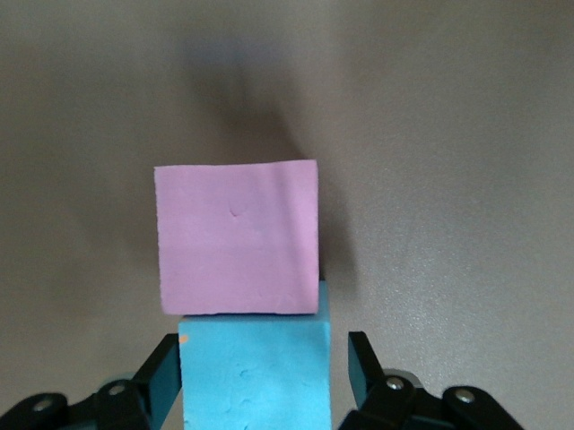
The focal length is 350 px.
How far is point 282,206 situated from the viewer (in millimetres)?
128

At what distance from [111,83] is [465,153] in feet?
0.634

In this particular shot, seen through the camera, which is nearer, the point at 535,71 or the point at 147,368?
the point at 147,368

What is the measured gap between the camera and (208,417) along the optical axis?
13.6 cm

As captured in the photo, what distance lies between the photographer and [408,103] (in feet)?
0.591

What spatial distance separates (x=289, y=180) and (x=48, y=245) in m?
0.158

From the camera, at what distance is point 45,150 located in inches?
7.61

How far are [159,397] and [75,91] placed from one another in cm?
16.6

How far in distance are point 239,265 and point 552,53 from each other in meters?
0.187

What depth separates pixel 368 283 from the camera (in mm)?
188

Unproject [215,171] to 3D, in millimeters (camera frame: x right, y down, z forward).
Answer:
(-27, -17, 129)

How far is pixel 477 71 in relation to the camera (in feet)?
0.579

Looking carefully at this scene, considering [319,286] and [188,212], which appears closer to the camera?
[188,212]

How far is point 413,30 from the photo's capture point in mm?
177

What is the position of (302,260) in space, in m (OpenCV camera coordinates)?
(0.005, 0.016, 0.129)

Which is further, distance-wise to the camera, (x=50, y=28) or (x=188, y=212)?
(x=50, y=28)

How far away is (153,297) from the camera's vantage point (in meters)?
0.194

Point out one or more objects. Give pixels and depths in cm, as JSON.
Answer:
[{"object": "light blue block", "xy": [256, 377], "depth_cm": 13.3}]
